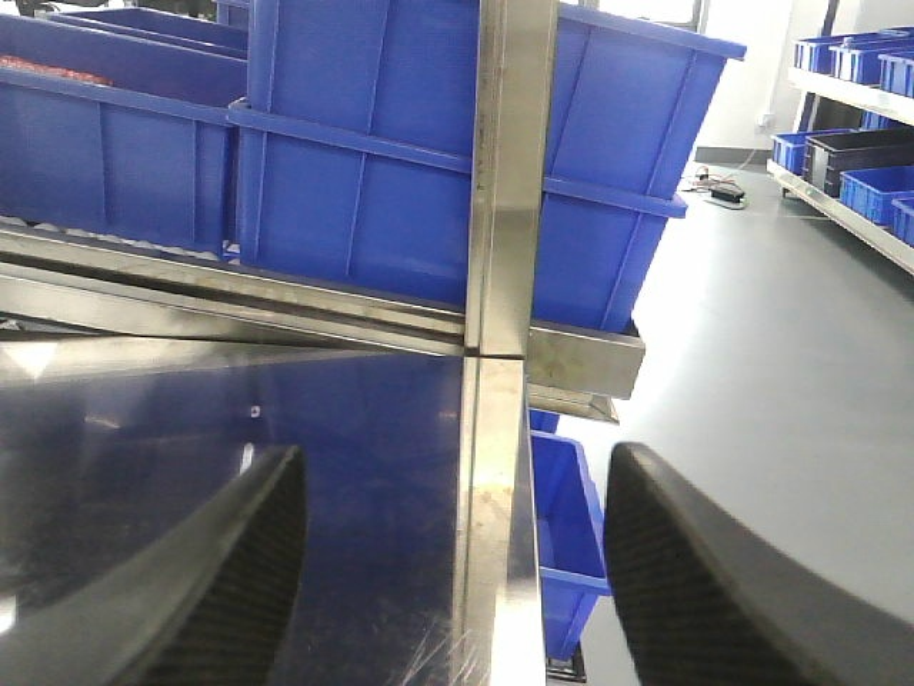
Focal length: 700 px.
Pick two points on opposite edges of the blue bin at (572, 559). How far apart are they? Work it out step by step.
Actual span ≈ 34.3 cm
Edges: (563, 440), (579, 639)
Span in pixels = sqrt((579 - 563)^2 + (639 - 440)^2) = 200 px
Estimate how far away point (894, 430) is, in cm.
213.2
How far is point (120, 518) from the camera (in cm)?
47.1
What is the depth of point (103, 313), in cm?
71.2
